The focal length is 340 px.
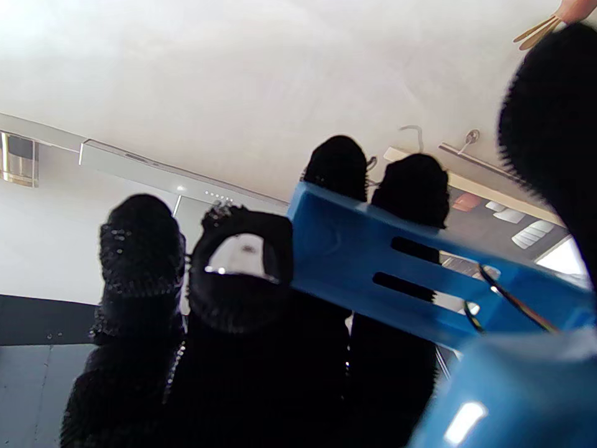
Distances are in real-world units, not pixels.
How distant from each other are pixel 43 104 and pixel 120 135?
12.5 cm

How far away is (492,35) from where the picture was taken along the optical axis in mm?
591

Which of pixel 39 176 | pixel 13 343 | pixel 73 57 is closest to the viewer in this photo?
pixel 73 57

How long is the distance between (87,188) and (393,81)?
623 mm

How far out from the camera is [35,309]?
6.310ft

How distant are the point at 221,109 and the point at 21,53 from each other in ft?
1.022

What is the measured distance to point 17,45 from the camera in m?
0.500

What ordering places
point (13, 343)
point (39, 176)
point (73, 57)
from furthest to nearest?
1. point (13, 343)
2. point (39, 176)
3. point (73, 57)

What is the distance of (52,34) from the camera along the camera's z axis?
0.500 meters

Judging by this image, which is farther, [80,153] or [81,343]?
[81,343]

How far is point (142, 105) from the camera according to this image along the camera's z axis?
23.30 inches

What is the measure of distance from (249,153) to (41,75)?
1.189ft

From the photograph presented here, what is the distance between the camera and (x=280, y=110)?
63.5 centimetres

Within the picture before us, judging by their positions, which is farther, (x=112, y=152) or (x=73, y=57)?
(x=112, y=152)

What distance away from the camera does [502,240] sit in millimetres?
985

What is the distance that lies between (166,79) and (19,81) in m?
0.231

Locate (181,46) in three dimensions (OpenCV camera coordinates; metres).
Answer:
(-0.189, -0.286, 0.540)

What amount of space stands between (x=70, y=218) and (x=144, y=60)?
0.374m

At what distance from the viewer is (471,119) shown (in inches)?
27.54

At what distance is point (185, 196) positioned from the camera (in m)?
0.729

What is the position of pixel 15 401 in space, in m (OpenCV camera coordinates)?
(-1.415, 0.885, 1.647)

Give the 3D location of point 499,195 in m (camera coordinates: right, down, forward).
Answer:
(0.498, -0.072, 0.849)
